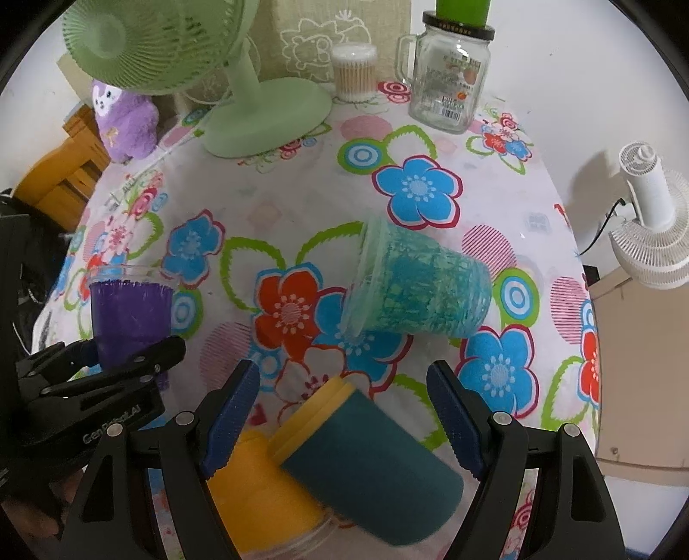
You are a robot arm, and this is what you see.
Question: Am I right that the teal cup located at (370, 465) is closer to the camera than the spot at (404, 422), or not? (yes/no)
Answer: Yes.

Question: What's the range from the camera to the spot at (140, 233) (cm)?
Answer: Around 24 centimetres.

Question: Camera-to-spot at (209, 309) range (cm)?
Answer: Around 20 centimetres.

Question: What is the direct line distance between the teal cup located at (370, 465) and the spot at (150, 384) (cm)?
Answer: Around 11 centimetres.

